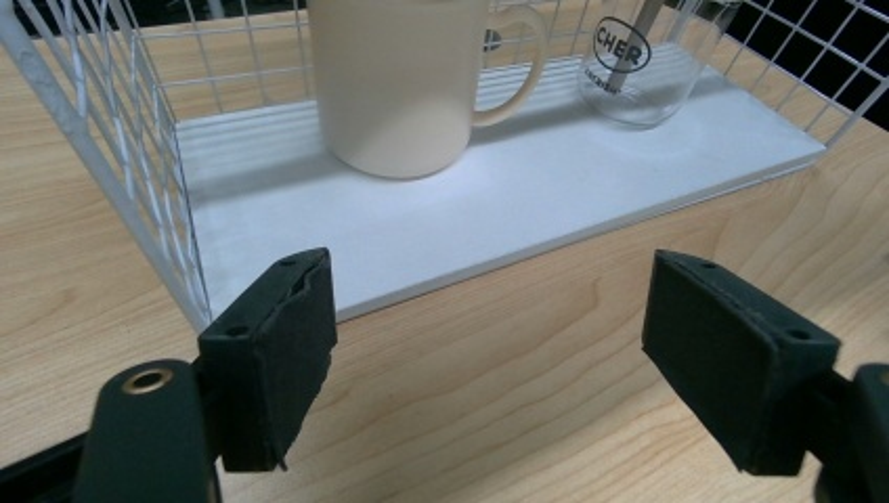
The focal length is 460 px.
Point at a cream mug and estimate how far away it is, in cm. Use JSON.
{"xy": [397, 47], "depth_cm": 18.8}
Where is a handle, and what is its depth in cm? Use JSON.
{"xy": [497, 112], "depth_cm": 24.8}
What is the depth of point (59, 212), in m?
0.23
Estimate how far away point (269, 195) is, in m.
0.23
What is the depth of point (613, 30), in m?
0.26
